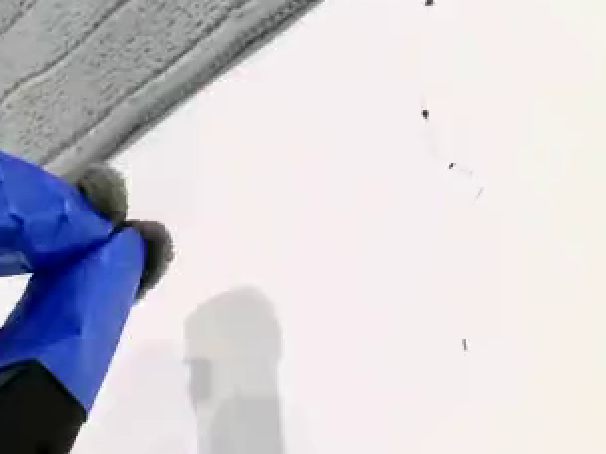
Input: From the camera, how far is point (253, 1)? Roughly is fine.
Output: Roughly 17 centimetres from the viewpoint.
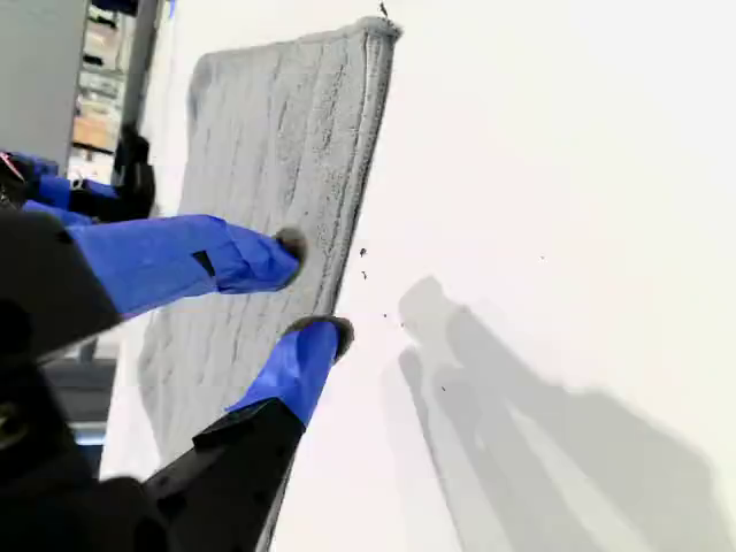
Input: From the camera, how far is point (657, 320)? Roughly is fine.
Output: Roughly 10 centimetres from the viewpoint.
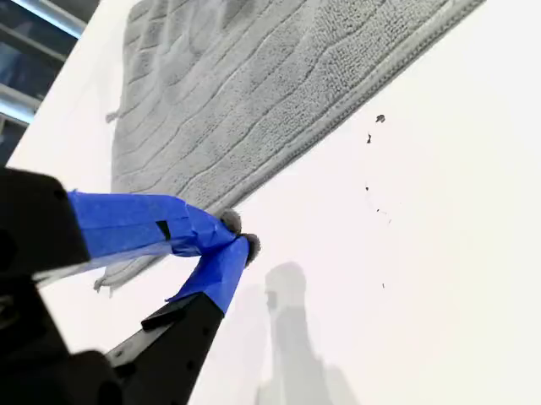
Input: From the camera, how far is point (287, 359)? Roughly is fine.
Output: Roughly 14 centimetres from the viewpoint.
